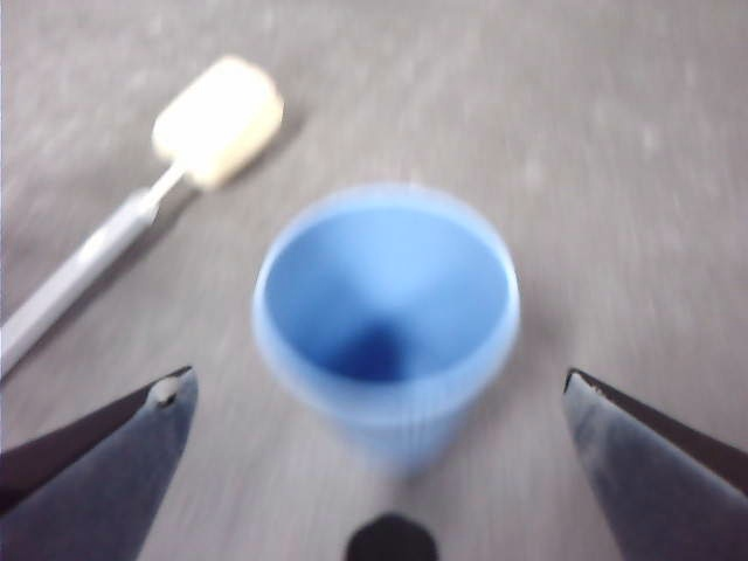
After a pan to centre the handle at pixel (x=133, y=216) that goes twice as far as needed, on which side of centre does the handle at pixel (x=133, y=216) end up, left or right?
right
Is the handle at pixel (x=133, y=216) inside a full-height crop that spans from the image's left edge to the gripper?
yes
